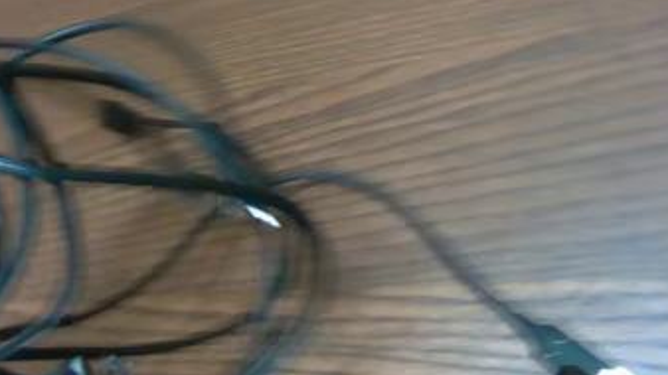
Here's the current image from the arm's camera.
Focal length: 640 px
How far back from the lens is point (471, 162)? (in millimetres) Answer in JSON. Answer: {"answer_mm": 289}
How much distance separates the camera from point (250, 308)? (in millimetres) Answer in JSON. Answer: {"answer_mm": 304}
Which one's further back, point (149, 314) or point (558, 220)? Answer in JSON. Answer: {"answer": "point (149, 314)"}
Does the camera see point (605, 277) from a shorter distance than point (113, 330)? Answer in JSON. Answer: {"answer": true}
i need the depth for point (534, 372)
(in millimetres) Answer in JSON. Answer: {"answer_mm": 241}
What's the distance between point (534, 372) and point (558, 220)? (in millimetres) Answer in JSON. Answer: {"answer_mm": 62}
